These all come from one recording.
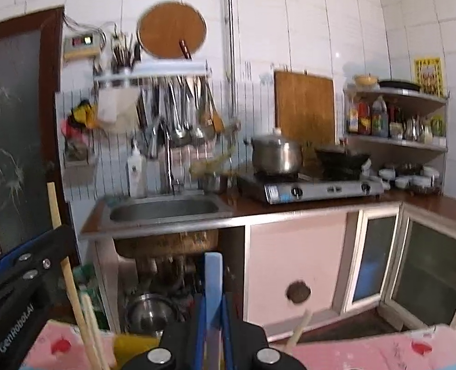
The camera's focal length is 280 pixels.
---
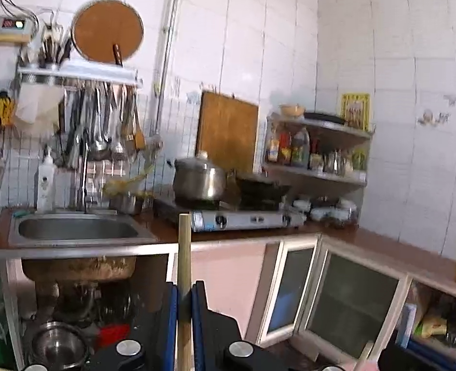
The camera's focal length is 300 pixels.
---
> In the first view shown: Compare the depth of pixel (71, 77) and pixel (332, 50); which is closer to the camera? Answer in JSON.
{"value": "pixel (71, 77)"}
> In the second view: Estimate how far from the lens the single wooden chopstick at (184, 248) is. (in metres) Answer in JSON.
{"value_m": 0.13}
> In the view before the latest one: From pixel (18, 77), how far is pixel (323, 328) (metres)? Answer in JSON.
{"value_m": 2.18}
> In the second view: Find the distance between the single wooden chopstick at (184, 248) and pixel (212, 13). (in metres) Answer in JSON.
{"value_m": 1.83}
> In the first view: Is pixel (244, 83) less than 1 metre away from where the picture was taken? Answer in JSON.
{"value": false}
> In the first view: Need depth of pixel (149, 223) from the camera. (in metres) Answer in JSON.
{"value_m": 0.96}
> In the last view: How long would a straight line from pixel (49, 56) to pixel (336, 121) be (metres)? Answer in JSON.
{"value_m": 1.69}
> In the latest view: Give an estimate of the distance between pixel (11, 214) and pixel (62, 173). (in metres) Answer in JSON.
{"value_m": 0.31}
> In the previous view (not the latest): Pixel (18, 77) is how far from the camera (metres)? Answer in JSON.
{"value_m": 1.16}
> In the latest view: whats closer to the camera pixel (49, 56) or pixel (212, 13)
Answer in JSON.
{"value": "pixel (49, 56)"}
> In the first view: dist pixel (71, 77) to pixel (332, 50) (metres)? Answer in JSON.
{"value_m": 1.60}
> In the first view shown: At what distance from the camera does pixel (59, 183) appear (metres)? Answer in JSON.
{"value_m": 1.32}
